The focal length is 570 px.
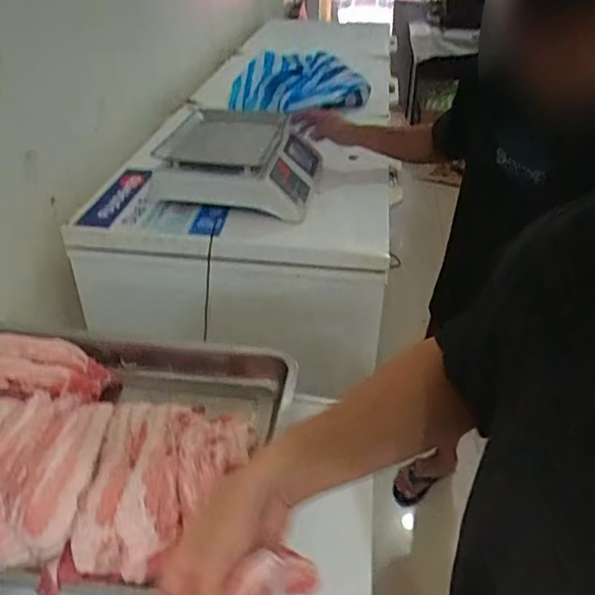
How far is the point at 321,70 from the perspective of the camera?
1470 millimetres

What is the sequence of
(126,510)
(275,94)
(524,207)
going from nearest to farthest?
(126,510) → (524,207) → (275,94)

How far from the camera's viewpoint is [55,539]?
0.503 meters

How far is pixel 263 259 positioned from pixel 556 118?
24.91 inches

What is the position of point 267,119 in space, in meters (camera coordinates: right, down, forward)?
(-0.074, -0.432, 1.394)

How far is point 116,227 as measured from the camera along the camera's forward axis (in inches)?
43.24

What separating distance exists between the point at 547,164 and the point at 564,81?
153mm

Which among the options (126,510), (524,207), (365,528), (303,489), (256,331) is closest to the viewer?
(303,489)

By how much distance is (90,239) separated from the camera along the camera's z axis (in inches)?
42.87

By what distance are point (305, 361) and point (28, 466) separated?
0.602 meters

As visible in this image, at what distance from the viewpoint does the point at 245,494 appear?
0.439m

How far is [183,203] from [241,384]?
52.3cm

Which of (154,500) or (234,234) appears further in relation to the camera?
(234,234)

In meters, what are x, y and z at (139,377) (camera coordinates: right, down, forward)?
(-0.208, 0.105, 0.755)

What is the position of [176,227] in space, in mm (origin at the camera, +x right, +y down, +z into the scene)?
(-241, -139, 1139)

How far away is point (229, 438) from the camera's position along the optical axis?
0.640m

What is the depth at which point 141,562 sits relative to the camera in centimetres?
50.9

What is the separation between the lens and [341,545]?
1.869 ft

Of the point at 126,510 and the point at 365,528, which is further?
the point at 365,528

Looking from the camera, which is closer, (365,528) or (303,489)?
(303,489)

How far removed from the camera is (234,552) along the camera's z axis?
41.4 cm

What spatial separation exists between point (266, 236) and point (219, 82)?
853 mm

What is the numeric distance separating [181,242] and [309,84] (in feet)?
1.981
